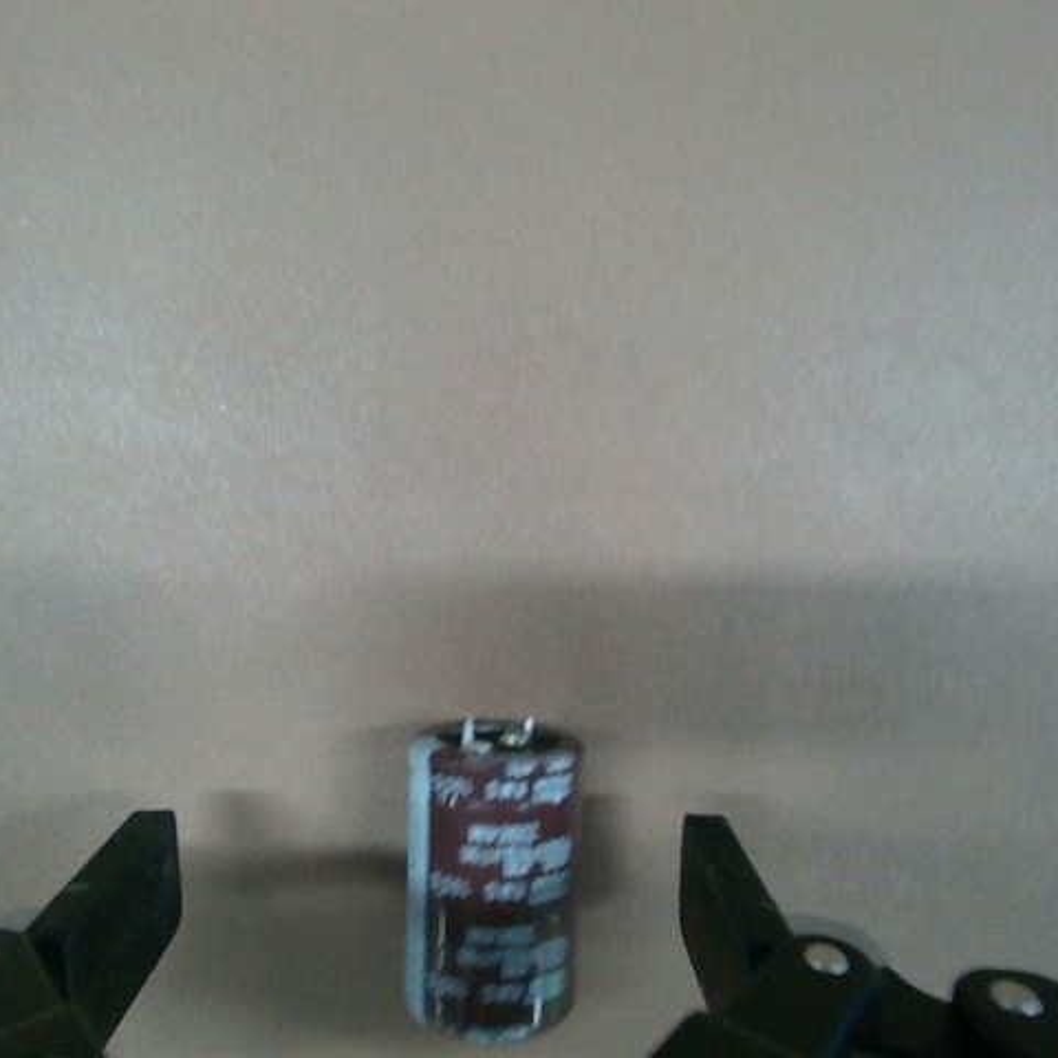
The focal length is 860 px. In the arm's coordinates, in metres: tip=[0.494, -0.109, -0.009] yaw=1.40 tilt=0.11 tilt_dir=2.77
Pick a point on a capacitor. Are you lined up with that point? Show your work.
Capacitor: at (492, 792)
Spot straight below the gripper: (429, 861)
Error right in the picture ≈ 0.012 m
Error up in the picture ≈ 0.021 m
Picture right, in the arm's axes = (cos(yaw), sin(yaw)) = (cos(1.40), sin(1.40)) = (0.170, 0.985)
Picture up, in the arm's axes = (-sin(yaw), cos(yaw)) = (-0.985, 0.170)
Move = error right × picture right + error up × picture up = 0.012 × (0.170, 0.985) + 0.021 × (-0.985, 0.170) = (-0.019, 0.015) m
Goal = tip + move = (0.494, -0.109) + (-0.019, 0.015) = (0.475, -0.094) m
Distance to move = √((-0.019)² + 0.015²) = 0.024 m
Lined up (within 0.02 m)? 0.024 ≥ 0.02, so no
